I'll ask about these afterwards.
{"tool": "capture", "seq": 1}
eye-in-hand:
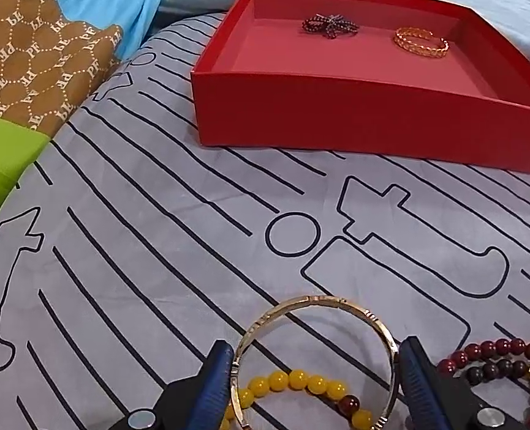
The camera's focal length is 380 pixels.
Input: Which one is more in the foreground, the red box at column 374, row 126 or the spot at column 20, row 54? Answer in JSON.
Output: {"answer": "red box at column 374, row 126"}
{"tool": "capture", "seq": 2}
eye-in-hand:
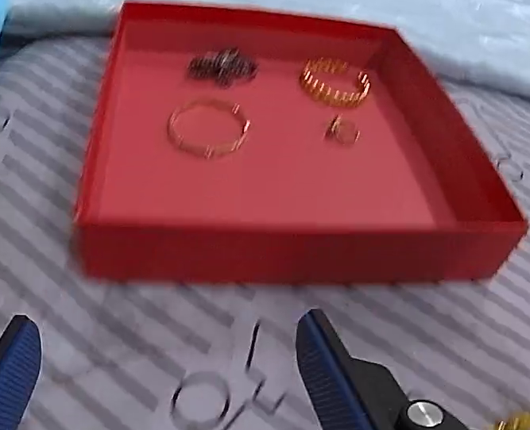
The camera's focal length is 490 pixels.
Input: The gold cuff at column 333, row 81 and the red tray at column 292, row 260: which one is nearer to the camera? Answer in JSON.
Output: {"answer": "red tray"}
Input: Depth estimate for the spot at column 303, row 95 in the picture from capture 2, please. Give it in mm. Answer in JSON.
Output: {"answer_mm": 386}
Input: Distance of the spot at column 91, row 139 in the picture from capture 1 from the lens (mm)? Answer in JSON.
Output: {"answer_mm": 229}
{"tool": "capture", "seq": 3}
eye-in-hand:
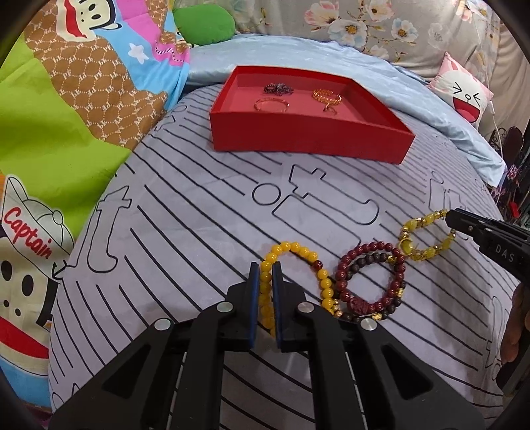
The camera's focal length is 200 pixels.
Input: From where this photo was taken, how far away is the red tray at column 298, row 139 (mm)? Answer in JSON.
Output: {"answer_mm": 203}
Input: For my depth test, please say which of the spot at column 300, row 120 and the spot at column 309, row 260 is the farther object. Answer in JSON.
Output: {"answer": "spot at column 300, row 120"}
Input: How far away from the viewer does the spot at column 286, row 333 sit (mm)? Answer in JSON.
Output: {"answer_mm": 65}
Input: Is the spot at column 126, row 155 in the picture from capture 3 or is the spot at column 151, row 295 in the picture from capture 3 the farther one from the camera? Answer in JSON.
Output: {"answer": "spot at column 126, row 155 in the picture from capture 3"}
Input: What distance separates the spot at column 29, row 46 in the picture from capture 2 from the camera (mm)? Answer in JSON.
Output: {"answer_mm": 377}
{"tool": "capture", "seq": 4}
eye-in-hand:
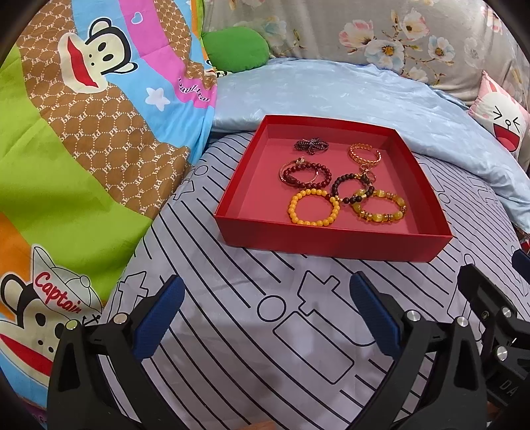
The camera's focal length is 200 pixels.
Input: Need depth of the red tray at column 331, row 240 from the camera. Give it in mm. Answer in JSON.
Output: {"answer_mm": 177}
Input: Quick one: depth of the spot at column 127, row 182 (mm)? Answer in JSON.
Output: {"answer_mm": 272}
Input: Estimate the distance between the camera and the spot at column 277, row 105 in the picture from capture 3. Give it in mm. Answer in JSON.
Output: {"answer_mm": 299}
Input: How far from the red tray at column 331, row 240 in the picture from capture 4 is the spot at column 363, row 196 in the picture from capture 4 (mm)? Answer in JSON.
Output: {"answer_mm": 95}
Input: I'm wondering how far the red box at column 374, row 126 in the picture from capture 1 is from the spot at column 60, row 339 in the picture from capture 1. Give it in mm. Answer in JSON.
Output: {"answer_mm": 190}
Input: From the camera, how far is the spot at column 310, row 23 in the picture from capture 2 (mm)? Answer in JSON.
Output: {"answer_mm": 394}
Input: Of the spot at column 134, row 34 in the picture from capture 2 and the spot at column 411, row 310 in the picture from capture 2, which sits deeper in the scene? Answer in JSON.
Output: {"answer": "spot at column 134, row 34 in the picture from capture 2"}
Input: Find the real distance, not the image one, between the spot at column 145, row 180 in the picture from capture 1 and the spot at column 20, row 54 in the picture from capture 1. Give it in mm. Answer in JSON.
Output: {"answer_mm": 215}
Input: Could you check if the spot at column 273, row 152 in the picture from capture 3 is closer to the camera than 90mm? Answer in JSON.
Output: {"answer": false}
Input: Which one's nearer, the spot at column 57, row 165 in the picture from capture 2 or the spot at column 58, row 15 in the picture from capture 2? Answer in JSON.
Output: {"answer": "spot at column 57, row 165 in the picture from capture 2"}
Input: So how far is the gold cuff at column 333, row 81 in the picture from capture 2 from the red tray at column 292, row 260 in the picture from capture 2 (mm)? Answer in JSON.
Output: {"answer_mm": 222}
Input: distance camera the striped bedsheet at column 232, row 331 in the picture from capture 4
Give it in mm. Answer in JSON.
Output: {"answer_mm": 157}
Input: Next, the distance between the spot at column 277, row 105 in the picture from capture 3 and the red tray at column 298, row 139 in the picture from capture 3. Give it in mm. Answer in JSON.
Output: {"answer_mm": 139}
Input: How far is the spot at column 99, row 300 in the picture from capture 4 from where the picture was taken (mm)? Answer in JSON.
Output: {"answer_mm": 194}
